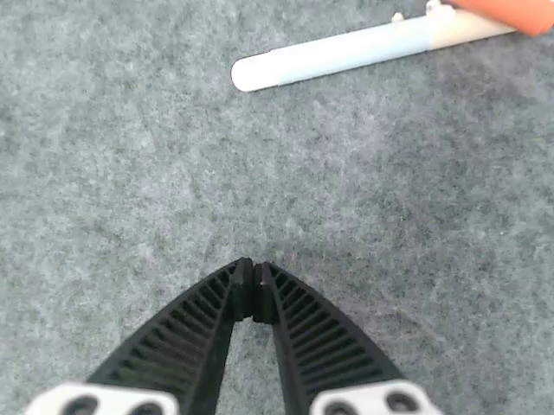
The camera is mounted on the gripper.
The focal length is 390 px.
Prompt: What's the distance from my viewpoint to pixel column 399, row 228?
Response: ~14.4 cm

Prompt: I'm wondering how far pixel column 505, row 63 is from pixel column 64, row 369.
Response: ~20.0 cm

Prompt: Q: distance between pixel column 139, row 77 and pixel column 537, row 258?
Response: ~16.3 cm

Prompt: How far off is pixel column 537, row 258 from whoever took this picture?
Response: ~14.4 cm

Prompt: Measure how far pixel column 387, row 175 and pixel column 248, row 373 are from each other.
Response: ~8.8 cm

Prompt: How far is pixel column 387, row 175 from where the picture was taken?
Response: ~14.7 cm

